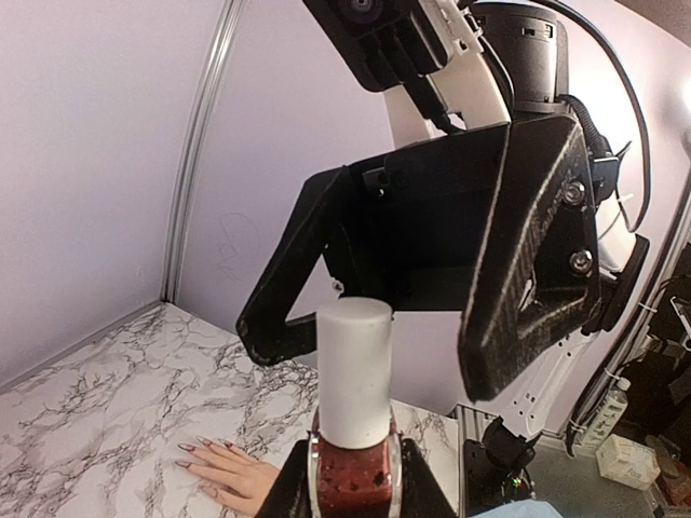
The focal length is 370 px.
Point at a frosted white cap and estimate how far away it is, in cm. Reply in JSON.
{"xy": [353, 326], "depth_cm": 7.0}
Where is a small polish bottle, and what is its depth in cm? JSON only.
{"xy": [353, 463], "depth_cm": 7.1}
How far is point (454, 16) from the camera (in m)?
0.103
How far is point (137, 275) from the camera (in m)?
0.701
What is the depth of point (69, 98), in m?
0.388
